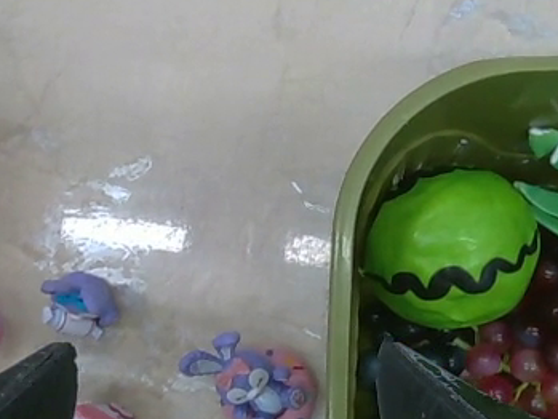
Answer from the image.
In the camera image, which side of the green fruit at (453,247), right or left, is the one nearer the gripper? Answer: left
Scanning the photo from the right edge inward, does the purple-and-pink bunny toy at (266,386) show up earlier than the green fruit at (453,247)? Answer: no
